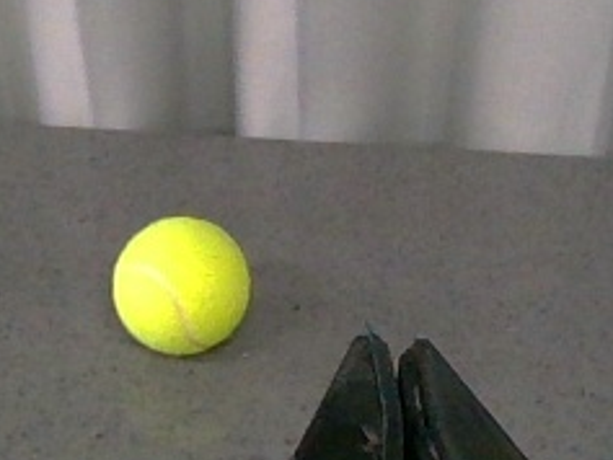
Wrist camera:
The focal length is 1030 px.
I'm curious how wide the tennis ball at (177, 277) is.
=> About 6.6 centimeters, judging by the image.
